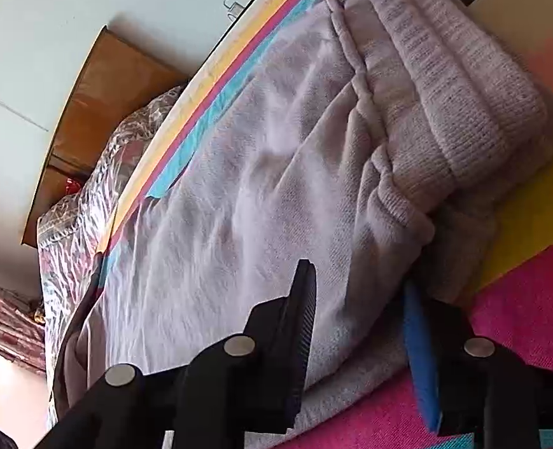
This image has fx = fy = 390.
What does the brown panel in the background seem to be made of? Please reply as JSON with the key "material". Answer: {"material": "wood"}
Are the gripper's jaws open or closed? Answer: Open, spread apart
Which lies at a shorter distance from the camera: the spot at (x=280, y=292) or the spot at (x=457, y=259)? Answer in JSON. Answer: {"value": "spot at (x=457, y=259)"}
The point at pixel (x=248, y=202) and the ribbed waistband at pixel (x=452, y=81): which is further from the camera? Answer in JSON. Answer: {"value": "point at pixel (x=248, y=202)"}
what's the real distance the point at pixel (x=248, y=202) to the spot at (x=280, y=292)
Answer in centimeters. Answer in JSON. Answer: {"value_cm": 6.2}
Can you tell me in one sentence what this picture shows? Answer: A robot gripper's two black fingers reach toward a pale grayish-pink knitted garment lying on a colorful striped cloth, with a wooden board and a shiny patterned covering in the background.
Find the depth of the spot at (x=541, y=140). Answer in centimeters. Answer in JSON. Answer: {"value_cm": 9.7}
